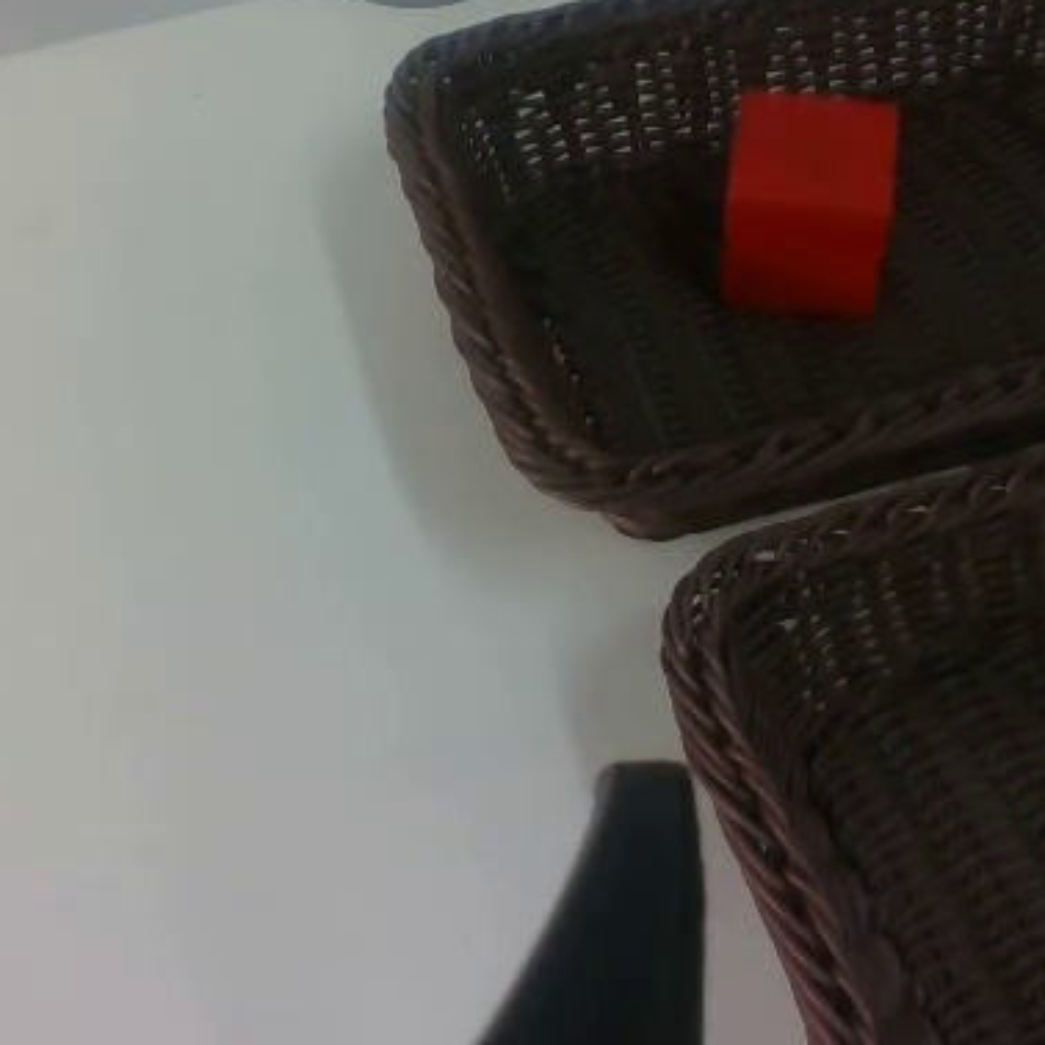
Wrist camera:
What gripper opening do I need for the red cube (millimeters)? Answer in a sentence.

The span of the red cube from edge to edge is 50 mm.

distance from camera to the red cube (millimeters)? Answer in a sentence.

The red cube lies at roughly 508 mm from the camera.

